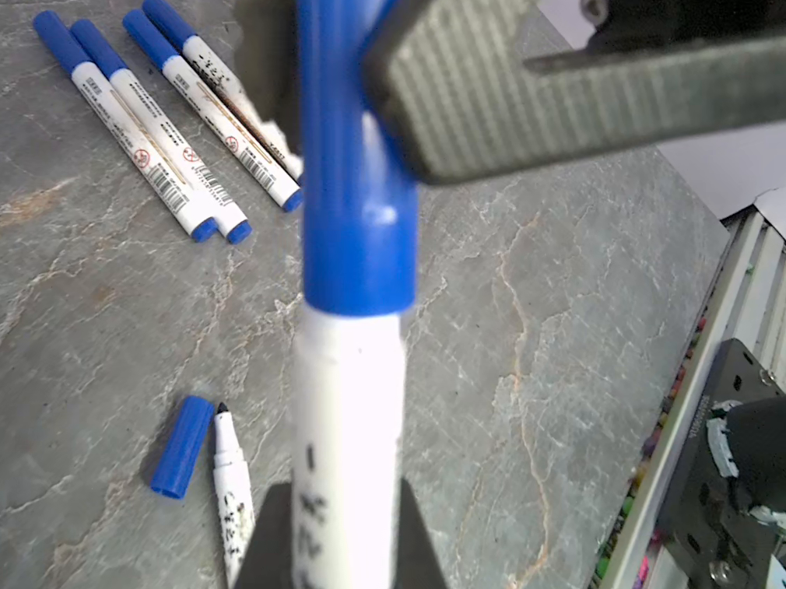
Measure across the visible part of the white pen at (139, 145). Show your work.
Real size: about 13.8 cm
Edge pixels: (35, 17), (211, 234)
Apparent size = sqrt((211 - 35)^2 + (234 - 17)^2) = 279 px
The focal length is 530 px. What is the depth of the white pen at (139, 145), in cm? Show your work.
Distance from the camera = focal length * real size / apparent size = 530 * 13.8 / 279 = 26.2 cm
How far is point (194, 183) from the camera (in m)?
0.26
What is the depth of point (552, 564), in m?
0.26
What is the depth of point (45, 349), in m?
0.21
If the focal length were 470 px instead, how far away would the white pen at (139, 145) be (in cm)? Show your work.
Distance from the camera = focal length * real size / apparent size = 470 * 13.8 / 279 = 23.2 cm
